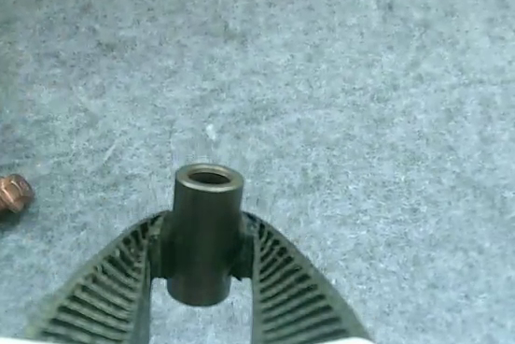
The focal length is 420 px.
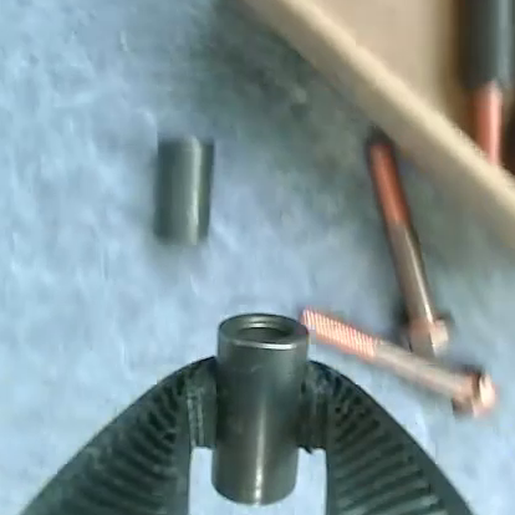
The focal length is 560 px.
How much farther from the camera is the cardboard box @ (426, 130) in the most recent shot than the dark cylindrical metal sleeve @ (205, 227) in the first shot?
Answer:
36 mm
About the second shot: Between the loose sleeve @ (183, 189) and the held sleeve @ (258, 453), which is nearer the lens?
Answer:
The held sleeve
